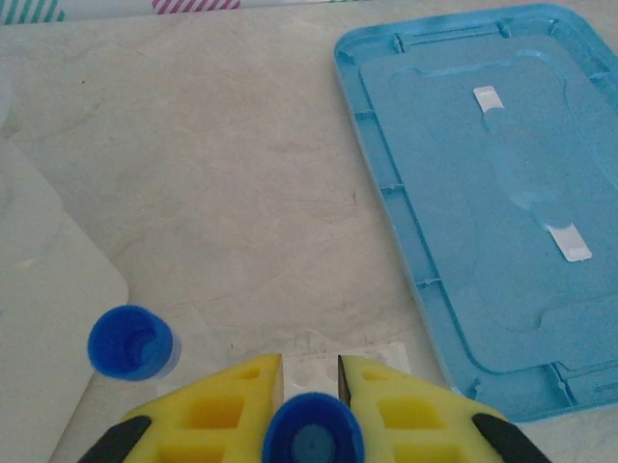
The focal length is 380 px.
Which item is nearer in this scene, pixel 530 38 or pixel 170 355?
pixel 170 355

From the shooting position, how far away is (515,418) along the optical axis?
0.216 meters

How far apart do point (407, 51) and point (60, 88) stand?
31.5 cm

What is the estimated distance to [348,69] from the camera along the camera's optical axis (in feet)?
1.109

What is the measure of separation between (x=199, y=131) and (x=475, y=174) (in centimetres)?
22.3

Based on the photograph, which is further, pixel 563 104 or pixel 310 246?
pixel 563 104

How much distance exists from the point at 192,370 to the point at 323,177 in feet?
0.538

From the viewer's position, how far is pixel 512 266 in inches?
10.10

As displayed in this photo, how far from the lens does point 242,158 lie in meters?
0.302

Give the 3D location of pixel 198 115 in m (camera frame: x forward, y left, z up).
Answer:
(0.321, 0.090, 0.100)

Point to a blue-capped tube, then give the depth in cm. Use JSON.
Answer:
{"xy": [312, 439], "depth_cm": 6.1}

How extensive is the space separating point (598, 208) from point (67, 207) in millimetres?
394

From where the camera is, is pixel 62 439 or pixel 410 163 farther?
pixel 410 163

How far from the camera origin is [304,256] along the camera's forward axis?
0.265 metres

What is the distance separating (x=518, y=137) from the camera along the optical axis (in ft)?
1.004

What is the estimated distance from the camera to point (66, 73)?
0.342m

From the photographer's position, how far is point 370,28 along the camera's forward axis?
34.9 centimetres

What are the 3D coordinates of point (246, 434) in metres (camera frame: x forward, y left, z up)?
(0.058, 0.009, -0.031)
